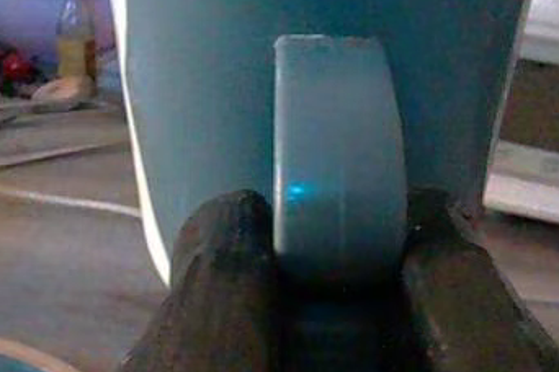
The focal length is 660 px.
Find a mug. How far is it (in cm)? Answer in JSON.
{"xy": [319, 12], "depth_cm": 9.1}
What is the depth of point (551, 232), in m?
0.37
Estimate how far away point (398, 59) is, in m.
0.10
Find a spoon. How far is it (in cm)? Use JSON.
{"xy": [61, 93], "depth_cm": 47.7}
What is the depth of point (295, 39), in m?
0.09
